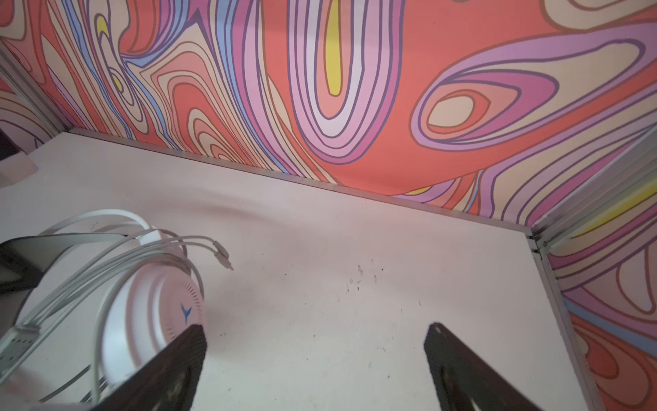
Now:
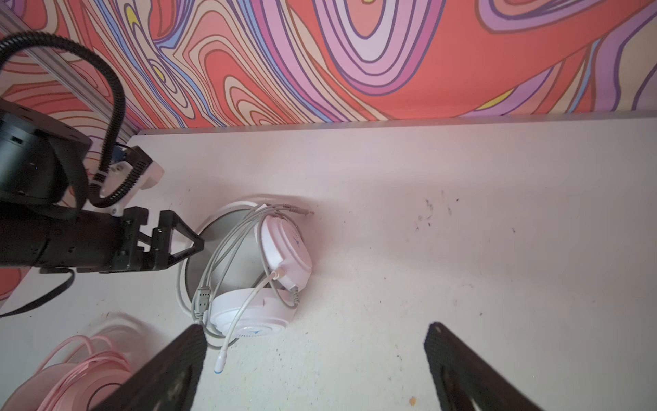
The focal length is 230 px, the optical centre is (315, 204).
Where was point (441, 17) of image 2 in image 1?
[385, 123]
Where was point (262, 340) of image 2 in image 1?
hidden
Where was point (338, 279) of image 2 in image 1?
[270, 333]
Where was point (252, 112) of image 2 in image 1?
[212, 145]
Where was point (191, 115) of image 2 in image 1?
[144, 130]
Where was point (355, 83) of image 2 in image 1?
[313, 148]
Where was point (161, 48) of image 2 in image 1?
[127, 63]
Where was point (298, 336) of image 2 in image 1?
[219, 392]
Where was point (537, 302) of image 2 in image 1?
hidden
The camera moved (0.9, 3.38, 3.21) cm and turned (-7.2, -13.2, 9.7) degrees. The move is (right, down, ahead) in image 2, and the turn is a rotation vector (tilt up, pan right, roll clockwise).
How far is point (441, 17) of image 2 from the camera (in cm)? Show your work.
In image 1: (385, 123)
Lens distortion: small, but non-square pixels can throw off triangulation
Depth ≈ 32.1 cm
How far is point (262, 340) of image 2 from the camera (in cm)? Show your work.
In image 1: hidden, so can't triangulate
Depth ≈ 30.9 cm
